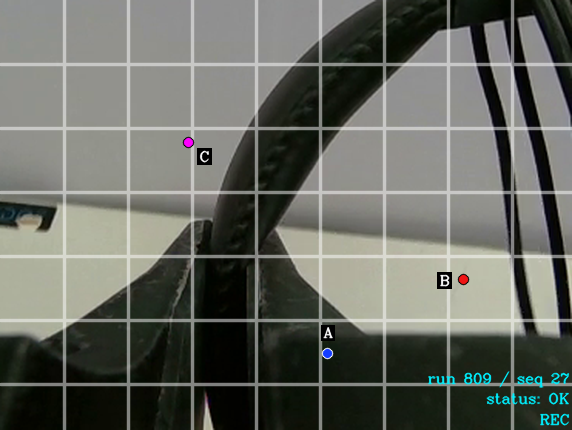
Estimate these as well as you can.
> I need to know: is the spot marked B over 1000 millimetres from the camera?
No.
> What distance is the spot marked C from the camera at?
583 millimetres.
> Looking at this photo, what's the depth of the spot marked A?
35 millimetres.
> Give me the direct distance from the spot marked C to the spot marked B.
316 millimetres.
